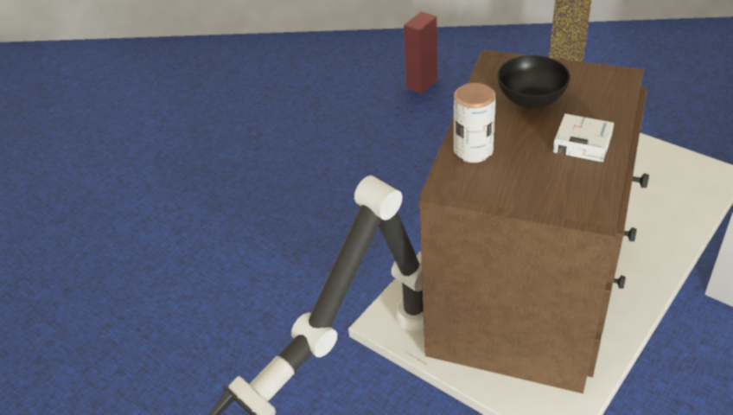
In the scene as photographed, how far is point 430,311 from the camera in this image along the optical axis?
58.11 inches

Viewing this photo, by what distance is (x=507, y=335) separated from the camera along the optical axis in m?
1.447

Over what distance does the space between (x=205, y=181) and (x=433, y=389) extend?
1.285m

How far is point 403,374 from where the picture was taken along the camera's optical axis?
2.406 meters

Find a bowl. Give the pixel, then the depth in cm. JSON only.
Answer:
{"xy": [533, 80], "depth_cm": 148.6}

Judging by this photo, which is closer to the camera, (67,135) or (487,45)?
(67,135)

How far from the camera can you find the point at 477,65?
1.553m

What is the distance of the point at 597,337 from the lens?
1.422 meters

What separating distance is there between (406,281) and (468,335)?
15.6 centimetres

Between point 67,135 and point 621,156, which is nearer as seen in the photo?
point 621,156

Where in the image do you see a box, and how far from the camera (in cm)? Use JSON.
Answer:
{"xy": [583, 137], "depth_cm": 133.0}

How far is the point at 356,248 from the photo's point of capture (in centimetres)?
133.9

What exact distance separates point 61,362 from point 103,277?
359mm

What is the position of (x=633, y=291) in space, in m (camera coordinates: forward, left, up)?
(1.658, -0.553, -0.175)

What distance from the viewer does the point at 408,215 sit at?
2.896 m

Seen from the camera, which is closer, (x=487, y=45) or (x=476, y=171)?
(x=476, y=171)

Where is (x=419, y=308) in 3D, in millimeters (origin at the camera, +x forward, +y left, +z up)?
(1600, -106, -202)

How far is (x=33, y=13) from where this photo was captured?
3.873 metres

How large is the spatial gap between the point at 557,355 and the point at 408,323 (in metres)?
0.312
